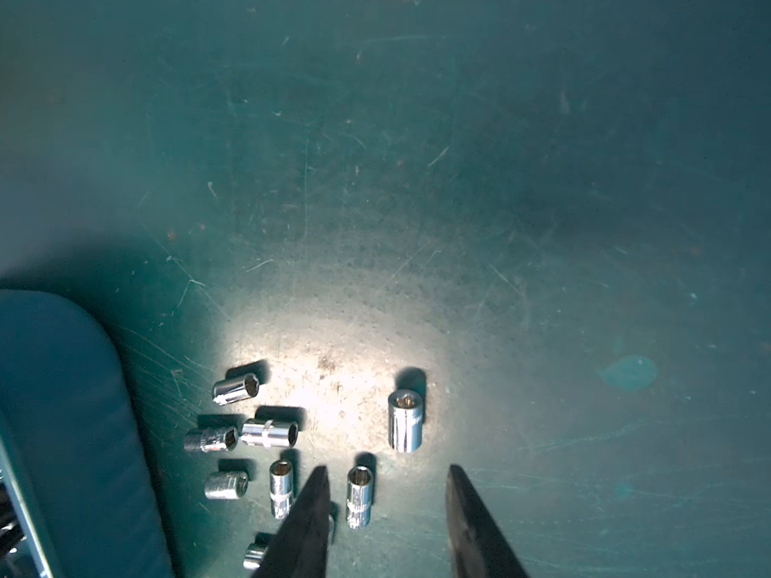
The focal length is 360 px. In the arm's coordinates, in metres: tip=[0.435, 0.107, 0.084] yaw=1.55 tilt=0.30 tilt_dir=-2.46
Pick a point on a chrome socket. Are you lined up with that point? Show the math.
Chrome socket: pixel (405, 403)
Spot straight below the gripper: (410, 373)
Gap right in the picture ~ -0.002 m
Gap up in the picture ~ -0.011 m
Picture right, in the arm's axes = (cos(yaw), sin(yaw)) = (cos(1.55), sin(1.55)) = (0.021, 1.000)
Picture up, in the arm's axes = (-sin(yaw), cos(yaw)) = (-1.000, 0.021)
Move = gap right * picture right + gap up * picture up = -0.002 * (0.021, 1.000) + (-0.011) * (-1.000, 0.021) = (0.011, -0.002) m
Goal = tip + move = (0.435, 0.107) + (0.011, -0.002) = (0.446, 0.105) m
Distance to move = sqrt(0.011**2 + (-0.002)**2) = 0.011 m
Lined up (within 0.02 m)? 0.011 < 0.02, so yes
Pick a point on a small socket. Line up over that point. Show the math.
Small socket: pixel (235, 389)
Spot straight below the gripper: (410, 373)
Gap right in the picture ~ -0.085 m
Gap up in the picture ~ -0.012 m
Picture right, in the arm's axes = (cos(yaw), sin(yaw)) = (cos(1.55), sin(1.55)) = (0.021, 1.000)
Picture up, in the arm's axes = (-sin(yaw), cos(yaw)) = (-1.000, 0.021)
Move = gap right * picture right + gap up * picture up = -0.085 * (0.021, 1.000) + (-0.012) * (-1.000, 0.021) = (0.010, -0.085) m
Goal = tip + move = (0.435, 0.107) + (0.010, -0.085) = (0.445, 0.022) m
Distance to move = sqrt(0.010**2 + (-0.085)**2) = 0.086 m
Lined up to begin with (within 0.02 m)? 0.086 >= 0.02, so no
